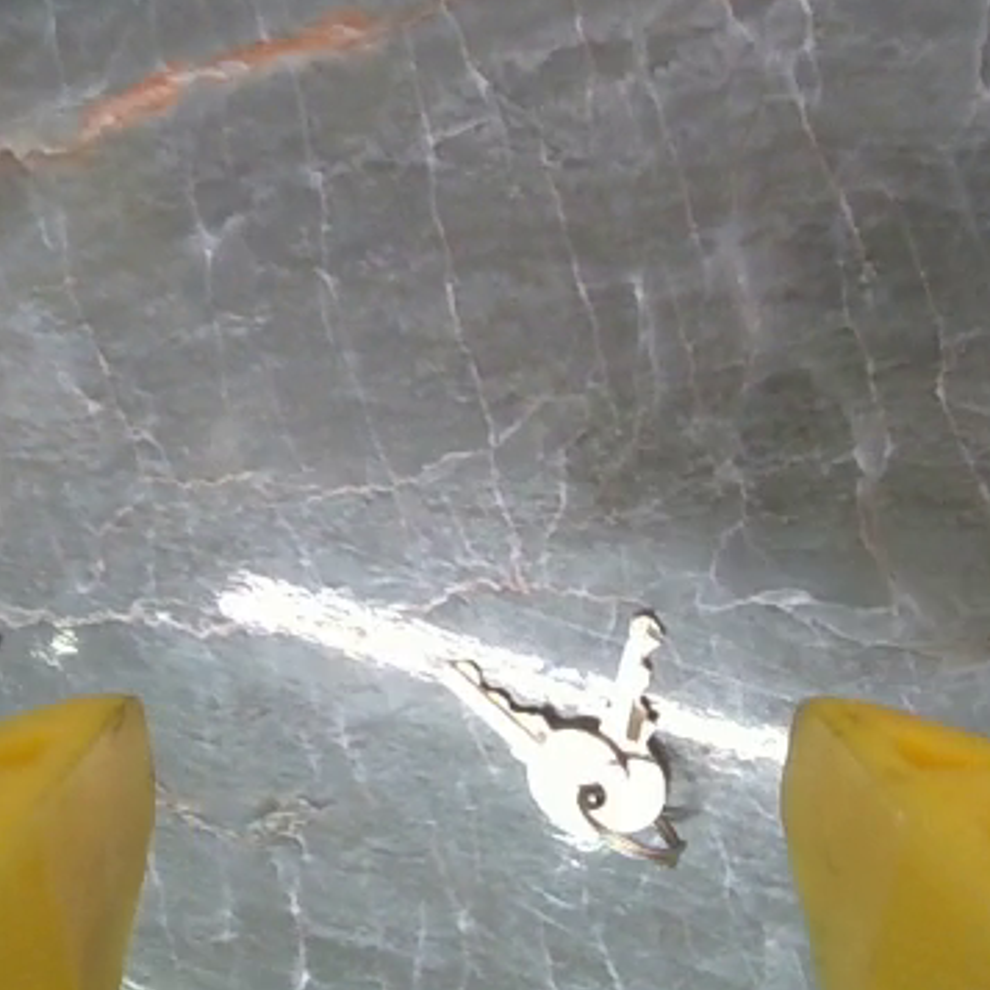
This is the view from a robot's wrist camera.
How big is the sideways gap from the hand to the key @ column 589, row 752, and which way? Right: 0.017 m.
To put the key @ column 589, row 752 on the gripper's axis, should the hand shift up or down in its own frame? Down.
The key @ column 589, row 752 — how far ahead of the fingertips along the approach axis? Approx. 0.042 m.
